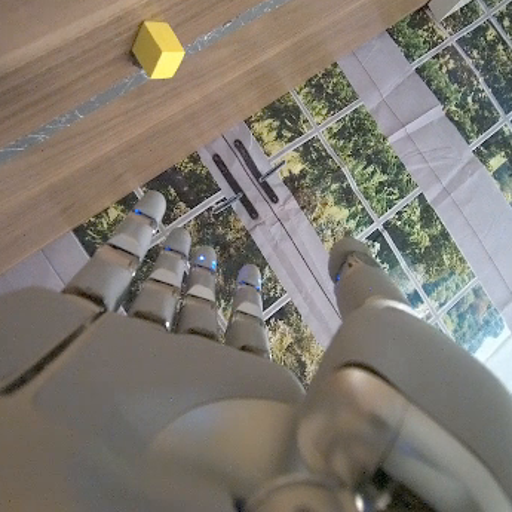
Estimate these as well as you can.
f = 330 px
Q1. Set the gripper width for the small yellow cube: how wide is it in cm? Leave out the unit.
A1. 3.3

